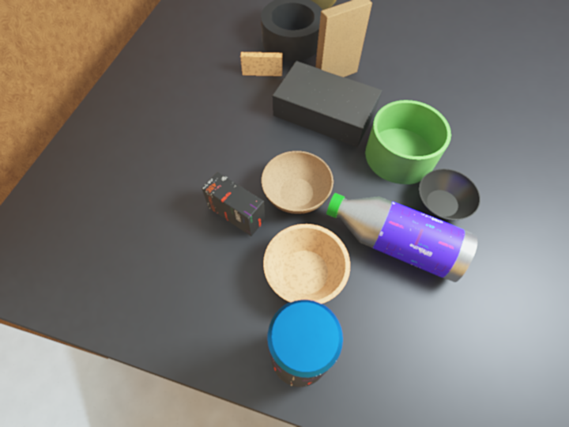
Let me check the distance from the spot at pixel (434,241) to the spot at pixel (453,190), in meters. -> 0.134 m
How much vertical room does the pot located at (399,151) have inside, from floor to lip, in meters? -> 0.055 m
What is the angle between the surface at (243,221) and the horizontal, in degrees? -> 90°
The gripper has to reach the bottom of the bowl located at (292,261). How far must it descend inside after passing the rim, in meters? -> 0.032 m
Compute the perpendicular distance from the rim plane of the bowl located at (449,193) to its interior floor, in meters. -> 0.026 m
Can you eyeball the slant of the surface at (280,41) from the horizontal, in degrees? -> 90°
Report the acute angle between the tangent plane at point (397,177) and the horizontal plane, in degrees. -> 89°
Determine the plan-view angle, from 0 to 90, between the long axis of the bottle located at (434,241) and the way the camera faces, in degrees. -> 65°
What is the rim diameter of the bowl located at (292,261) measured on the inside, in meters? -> 0.093 m
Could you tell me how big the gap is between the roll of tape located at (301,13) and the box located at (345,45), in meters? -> 0.053 m
